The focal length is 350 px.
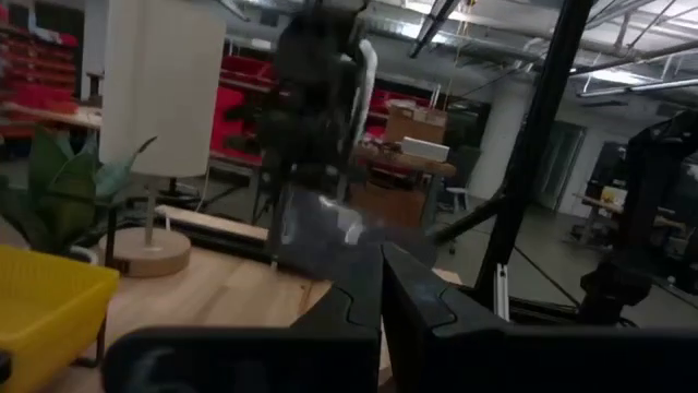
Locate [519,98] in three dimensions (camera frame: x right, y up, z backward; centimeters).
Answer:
(219.4, 131.4, -458.5)

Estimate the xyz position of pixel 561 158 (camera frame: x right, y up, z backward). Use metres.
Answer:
(2.859, 0.554, -4.786)

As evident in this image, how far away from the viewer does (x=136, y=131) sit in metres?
0.504

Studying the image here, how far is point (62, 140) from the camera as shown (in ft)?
1.225

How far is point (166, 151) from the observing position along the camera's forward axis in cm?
53.5

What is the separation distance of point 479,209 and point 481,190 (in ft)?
14.443

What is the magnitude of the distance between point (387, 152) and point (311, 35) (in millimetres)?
2011

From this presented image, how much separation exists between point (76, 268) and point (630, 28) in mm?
5431

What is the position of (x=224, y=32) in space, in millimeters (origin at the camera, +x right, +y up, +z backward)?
(-201, 263, -553)

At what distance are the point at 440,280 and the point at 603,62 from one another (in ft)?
18.467

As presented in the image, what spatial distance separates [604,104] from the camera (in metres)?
4.595

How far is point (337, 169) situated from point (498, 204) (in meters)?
0.408

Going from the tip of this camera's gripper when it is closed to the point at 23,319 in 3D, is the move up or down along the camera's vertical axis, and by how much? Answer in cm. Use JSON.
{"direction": "down", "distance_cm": 10.0}

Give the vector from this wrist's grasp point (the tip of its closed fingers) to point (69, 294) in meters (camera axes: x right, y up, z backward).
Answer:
(-0.290, -0.075, -0.236)

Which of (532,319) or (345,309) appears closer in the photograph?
(345,309)

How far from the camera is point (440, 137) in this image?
261.3cm

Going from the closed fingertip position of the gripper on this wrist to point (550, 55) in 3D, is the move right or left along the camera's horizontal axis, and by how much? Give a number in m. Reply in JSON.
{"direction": "right", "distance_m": 0.341}

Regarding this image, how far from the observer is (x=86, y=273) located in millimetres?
345

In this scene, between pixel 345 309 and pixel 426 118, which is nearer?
pixel 345 309

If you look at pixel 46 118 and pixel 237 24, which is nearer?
pixel 46 118

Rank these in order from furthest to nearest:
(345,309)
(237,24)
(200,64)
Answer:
(237,24), (200,64), (345,309)

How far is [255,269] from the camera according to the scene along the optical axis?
679mm

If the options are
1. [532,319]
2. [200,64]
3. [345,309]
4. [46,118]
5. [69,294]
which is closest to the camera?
[345,309]

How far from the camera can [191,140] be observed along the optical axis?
0.561m

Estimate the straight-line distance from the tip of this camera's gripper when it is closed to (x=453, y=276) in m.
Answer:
0.810

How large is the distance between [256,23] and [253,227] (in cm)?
439.8

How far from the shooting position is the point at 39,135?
0.350 meters
